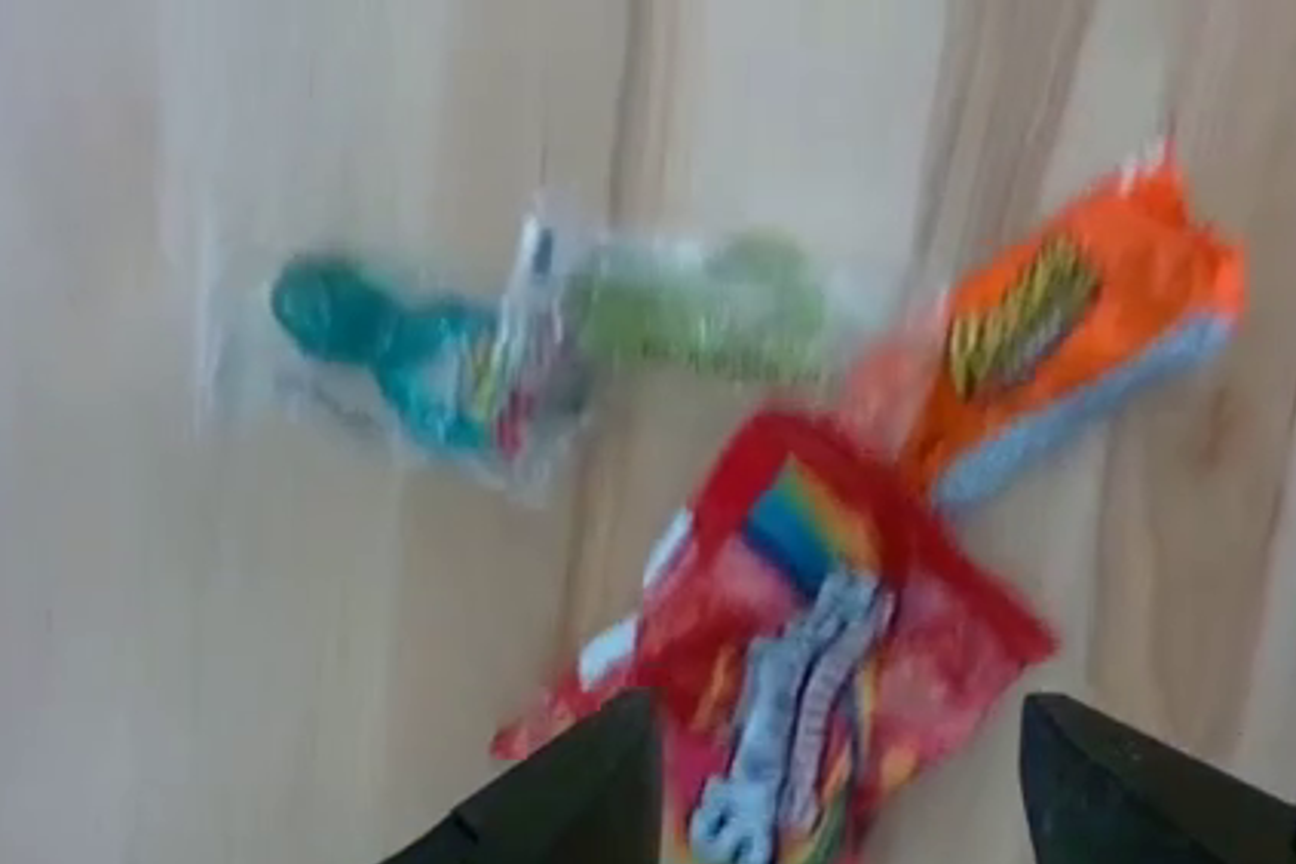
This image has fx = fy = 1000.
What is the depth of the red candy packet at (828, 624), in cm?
17.7
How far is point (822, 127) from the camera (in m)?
0.18
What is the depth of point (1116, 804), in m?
0.08
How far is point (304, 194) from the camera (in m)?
0.17
